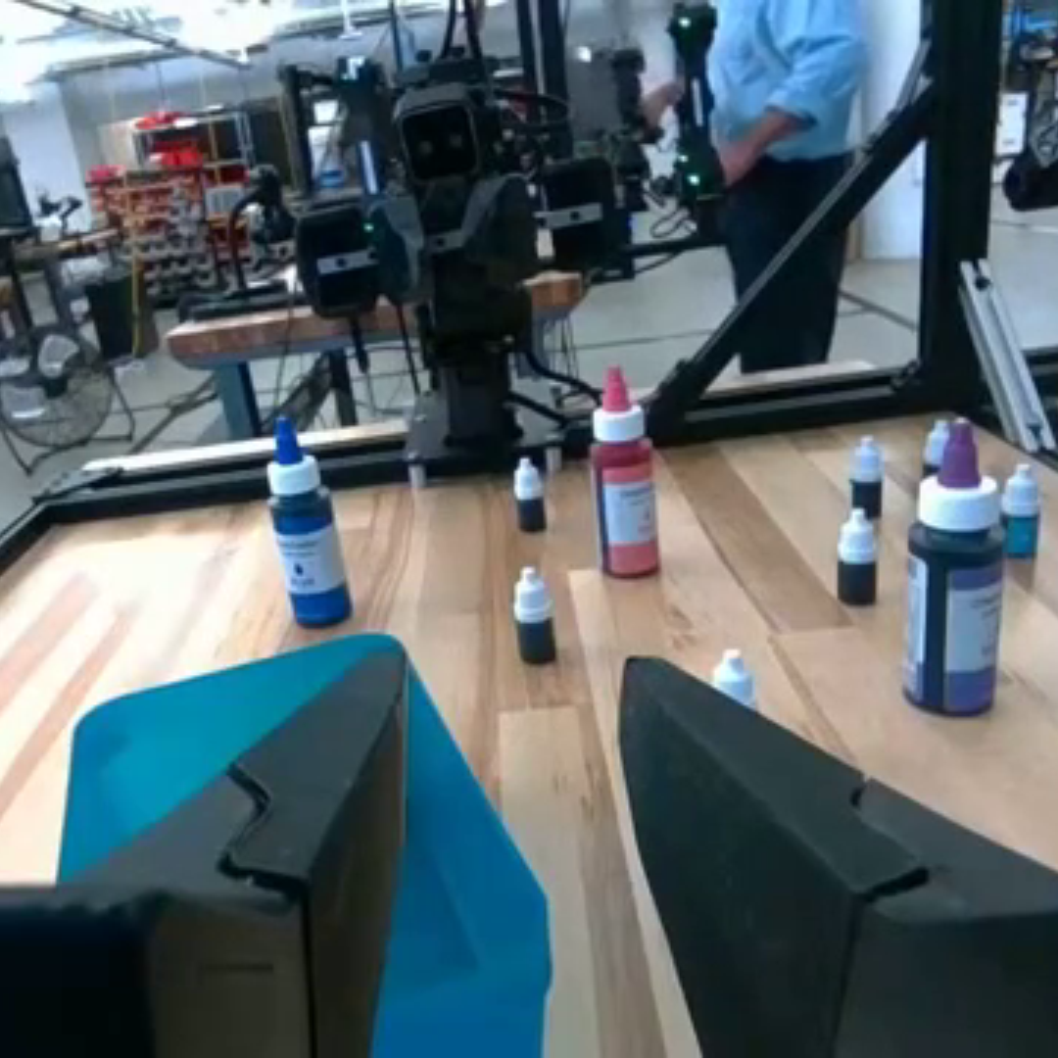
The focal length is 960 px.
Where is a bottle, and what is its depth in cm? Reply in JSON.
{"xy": [950, 650], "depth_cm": 38.5}
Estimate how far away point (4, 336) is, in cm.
453.4
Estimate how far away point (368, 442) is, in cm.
86.9
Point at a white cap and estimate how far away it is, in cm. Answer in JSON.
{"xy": [859, 530], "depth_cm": 48.4}
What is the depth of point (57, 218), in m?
4.642
